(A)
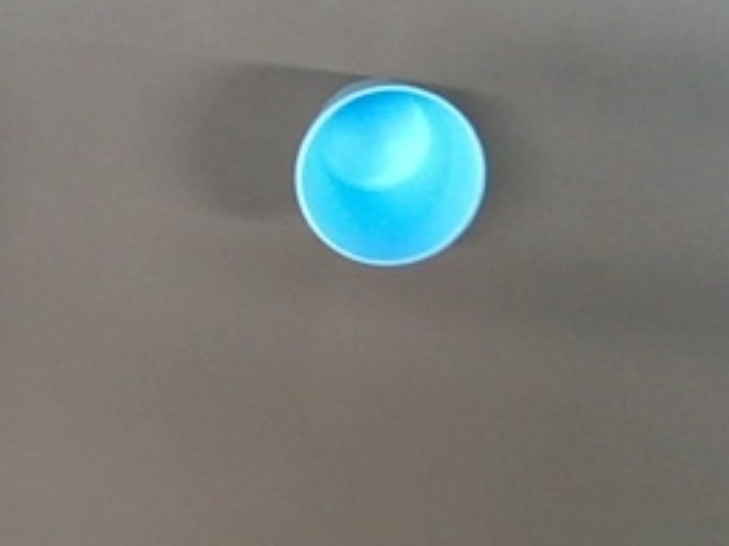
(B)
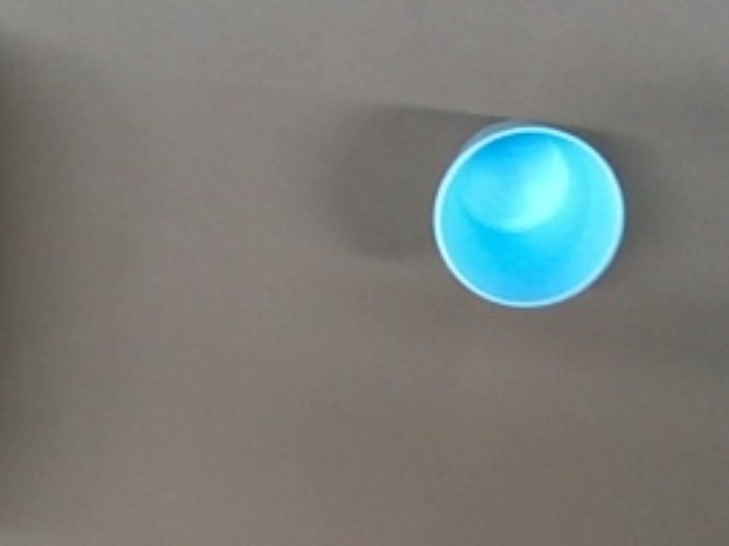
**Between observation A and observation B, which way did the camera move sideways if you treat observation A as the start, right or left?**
Left.

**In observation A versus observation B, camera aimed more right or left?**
Right.

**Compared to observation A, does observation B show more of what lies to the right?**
No.

